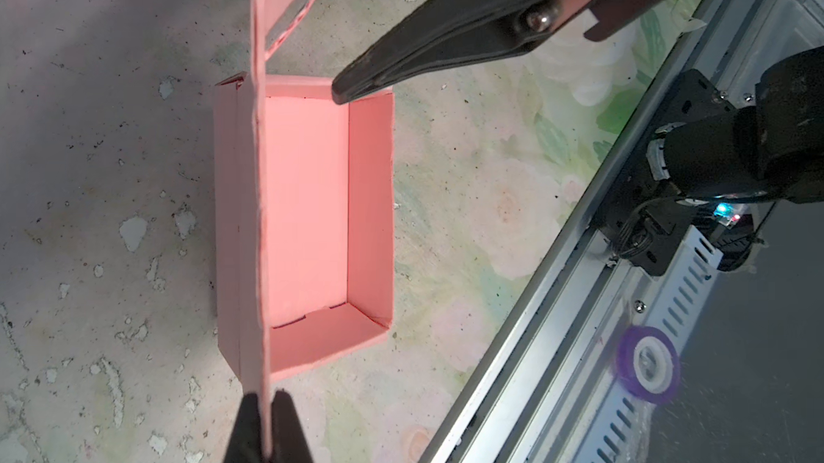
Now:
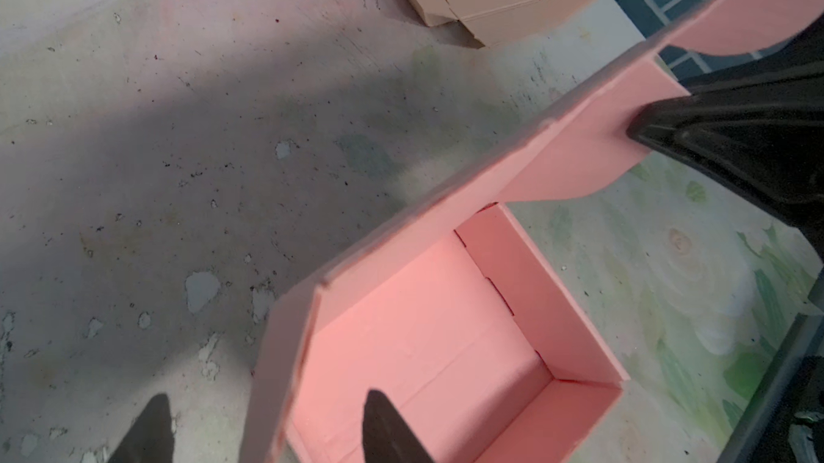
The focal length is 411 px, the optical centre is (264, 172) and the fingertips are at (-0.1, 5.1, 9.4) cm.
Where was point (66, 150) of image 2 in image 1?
out of view
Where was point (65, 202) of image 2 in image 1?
[3, 211]
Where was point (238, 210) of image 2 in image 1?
[143, 159]
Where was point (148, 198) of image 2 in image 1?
[66, 181]
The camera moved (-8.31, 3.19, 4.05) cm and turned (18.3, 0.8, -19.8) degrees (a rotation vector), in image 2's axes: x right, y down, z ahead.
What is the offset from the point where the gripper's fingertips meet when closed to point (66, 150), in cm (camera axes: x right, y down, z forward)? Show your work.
Match in image 1: out of view, so can't triangulate
Estimated depth ≈ 22.9 cm
Right of the camera = (x - centre x) * depth / focal length = (66 - 264) * 22.9 / 411 = -11.0 cm
Down from the camera = (y - centre y) * depth / focal length = (150 - 172) * 22.9 / 411 = -1.2 cm
From the fingertips = (right, down, depth) - fingertips = (-11.0, -1.2, 22.9) - (-0.1, 5.1, 9.4) = (-10.9, -6.3, 13.5) cm
Between the fingers? no
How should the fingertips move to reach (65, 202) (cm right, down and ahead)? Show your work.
Match in image 1: (3, 211)
Lens distortion: small
With the camera's turn undone = (3, 211) rotated by (-18.3, -0.8, 19.8) degrees = (-39, 249)
Shift in x = -39 - 65 = -104 px
Pixels from centre = -39 - 264 = -303 px
Depth = (focal length * move right - pixels from centre * move ahead) / shift = (411 * (-8.31) - (-303) * 4.05) / (-104) = (-3415.41 - (-1227.15)) / (-104) = -2188.26 / (-104) = 21.0 cm
Right of the camera = (x - centre x) * depth / focal length = (65 - 264) * 21.0 / 411 = -10.2 cm
Down from the camera = (y - centre y) * depth / focal length = (202 - 172) * 21.0 / 411 = 1.5 cm
From the fingertips = (right, down, depth) - fingertips = (-10.2, 1.5, 21.0) - (-0.1, 5.1, 9.4) = (-10.1, -3.6, 11.6) cm
Between the fingers? no
